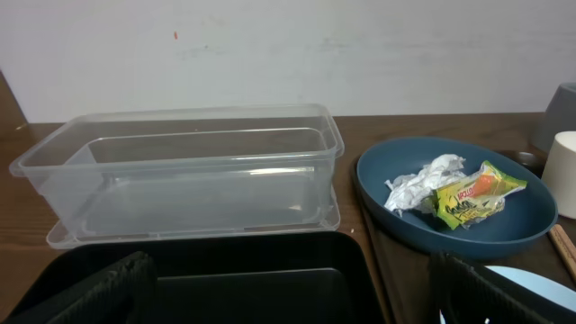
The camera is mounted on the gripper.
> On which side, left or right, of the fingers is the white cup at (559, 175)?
right
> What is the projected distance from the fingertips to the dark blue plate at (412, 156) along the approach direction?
307mm
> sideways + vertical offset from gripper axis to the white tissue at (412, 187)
right: 144mm, down: 105mm
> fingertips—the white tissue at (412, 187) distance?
286mm
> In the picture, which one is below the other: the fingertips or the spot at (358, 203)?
the fingertips
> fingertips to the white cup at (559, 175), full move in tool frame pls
right: 301mm, down: 83mm, forward: 214mm
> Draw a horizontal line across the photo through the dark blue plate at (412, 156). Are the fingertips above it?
nope
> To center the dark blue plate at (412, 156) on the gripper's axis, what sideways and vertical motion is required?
right: 174mm, down: 102mm
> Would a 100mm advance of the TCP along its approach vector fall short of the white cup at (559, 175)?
yep
